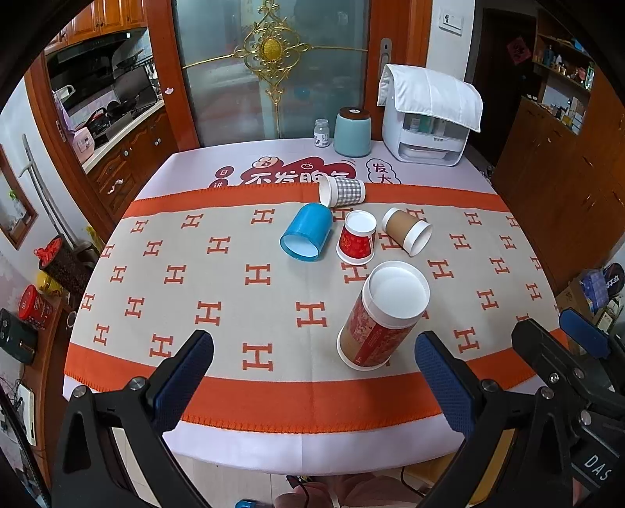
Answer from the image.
1. In a coordinate system for this image where y increases upward, would the teal canister get a higher y value than the tall red paper cup near (393, 299)?
Options: no | yes
yes
2. Which is nearer to bumping into the top border of the picture: the small red cup near (356, 242) or the teal canister?
Options: the small red cup | the teal canister
the teal canister
